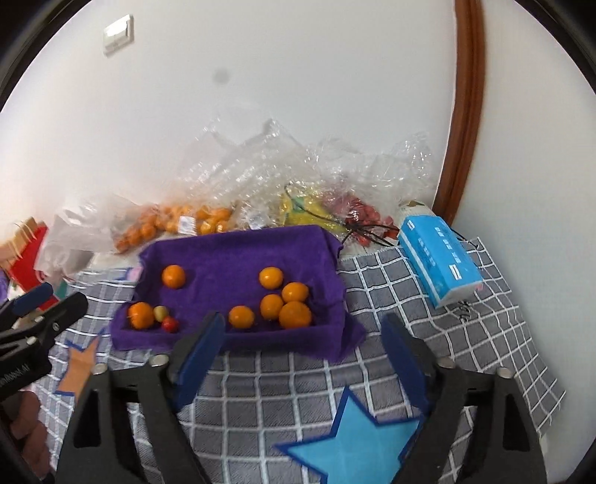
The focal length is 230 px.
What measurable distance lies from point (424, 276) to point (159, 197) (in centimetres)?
60.5

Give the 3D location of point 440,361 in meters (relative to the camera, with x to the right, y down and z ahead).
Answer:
(0.053, 0.042, 0.070)

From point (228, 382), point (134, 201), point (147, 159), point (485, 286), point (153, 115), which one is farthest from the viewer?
point (134, 201)

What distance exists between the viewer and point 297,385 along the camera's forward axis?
0.241 metres

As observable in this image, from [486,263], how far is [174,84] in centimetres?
76.1

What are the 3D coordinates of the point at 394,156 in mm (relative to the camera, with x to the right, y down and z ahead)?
(205, -217, 450)

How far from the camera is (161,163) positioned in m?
0.433

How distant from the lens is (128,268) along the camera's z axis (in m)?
0.378

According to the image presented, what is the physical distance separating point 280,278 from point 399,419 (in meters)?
0.254

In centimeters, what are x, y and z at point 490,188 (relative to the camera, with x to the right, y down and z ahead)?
(44.0, -15.1, 38.7)

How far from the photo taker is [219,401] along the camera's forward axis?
224 mm

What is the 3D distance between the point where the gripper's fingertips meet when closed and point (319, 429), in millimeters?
176

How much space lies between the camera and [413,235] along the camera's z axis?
0.349 m

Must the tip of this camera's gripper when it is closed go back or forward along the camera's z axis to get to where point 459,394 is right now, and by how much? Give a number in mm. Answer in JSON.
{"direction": "back", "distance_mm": 77}

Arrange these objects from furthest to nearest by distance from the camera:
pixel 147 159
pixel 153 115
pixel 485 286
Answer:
pixel 147 159
pixel 153 115
pixel 485 286

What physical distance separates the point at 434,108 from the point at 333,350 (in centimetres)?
55.9

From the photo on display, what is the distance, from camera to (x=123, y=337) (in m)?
0.246

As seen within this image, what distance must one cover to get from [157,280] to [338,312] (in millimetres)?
316

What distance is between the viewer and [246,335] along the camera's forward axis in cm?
25.9

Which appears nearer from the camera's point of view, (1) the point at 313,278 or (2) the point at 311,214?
(1) the point at 313,278

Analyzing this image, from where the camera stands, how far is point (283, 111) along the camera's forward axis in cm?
40.3

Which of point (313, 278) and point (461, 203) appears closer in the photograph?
point (313, 278)

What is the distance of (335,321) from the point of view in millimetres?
276

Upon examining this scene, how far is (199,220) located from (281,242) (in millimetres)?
183

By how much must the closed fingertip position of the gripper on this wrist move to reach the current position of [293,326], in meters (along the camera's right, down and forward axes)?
(-0.012, 0.054, 0.146)

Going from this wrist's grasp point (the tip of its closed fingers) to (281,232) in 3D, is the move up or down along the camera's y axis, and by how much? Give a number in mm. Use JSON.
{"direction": "up", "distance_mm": 75}
